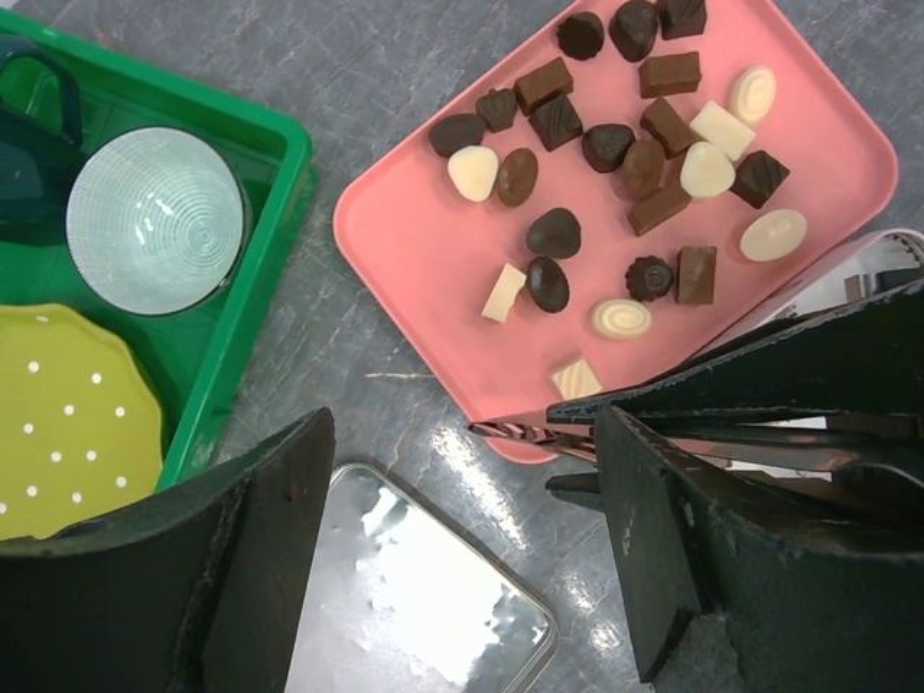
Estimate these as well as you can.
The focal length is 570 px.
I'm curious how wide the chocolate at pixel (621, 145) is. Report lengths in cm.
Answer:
3.1 centimetres
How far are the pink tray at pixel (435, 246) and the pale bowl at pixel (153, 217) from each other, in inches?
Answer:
7.1 inches
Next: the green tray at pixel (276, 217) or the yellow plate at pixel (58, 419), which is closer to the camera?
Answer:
The green tray
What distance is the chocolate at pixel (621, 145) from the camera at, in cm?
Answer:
34.8 centimetres
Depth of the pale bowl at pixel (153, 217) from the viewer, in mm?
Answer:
357 millimetres
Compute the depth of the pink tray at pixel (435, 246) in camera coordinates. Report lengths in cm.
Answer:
37.3 centimetres
